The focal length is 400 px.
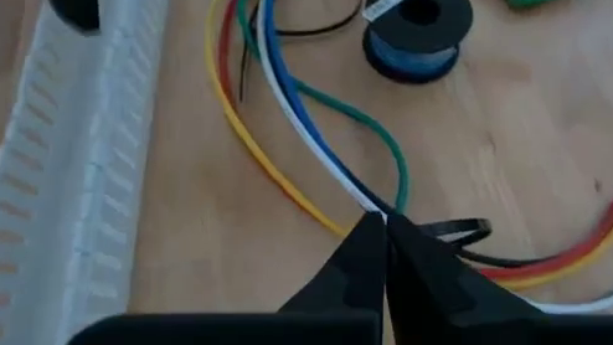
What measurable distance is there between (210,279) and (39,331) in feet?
0.281

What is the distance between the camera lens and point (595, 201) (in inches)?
9.12

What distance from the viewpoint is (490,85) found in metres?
0.268

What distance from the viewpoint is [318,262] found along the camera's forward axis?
0.230 m

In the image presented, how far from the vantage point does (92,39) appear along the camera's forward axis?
0.292m

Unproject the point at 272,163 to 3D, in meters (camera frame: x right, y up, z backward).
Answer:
(-0.021, 0.006, -0.256)

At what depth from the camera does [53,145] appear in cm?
24.5

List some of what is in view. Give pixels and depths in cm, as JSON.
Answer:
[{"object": "black core", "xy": [415, 29], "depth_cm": 24.7}]

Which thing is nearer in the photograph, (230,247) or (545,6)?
(230,247)

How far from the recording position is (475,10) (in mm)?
294

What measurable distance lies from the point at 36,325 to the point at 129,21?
0.174 m

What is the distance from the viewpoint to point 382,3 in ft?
0.838

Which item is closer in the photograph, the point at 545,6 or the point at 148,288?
the point at 148,288

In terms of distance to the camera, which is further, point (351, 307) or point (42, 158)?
point (42, 158)

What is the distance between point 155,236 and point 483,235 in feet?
0.625

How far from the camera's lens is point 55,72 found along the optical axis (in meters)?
0.251

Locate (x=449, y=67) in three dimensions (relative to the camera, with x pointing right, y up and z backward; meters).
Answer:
(0.100, 0.073, -0.269)

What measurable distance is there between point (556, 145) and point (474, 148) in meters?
0.055
